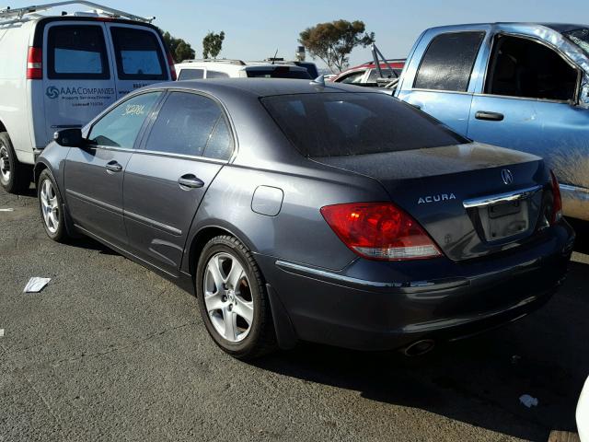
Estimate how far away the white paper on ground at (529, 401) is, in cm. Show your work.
Opposite edges: (519, 397), (537, 405)
Actual span ≈ 9.6 cm
Apparent span = √((537 - 519)² + (405 - 397)²) = 20 px
Focal length ≈ 640 px
Distance from the camera = focal length · actual span / apparent span = 640 · 9.6 / 20 = 307.2 cm
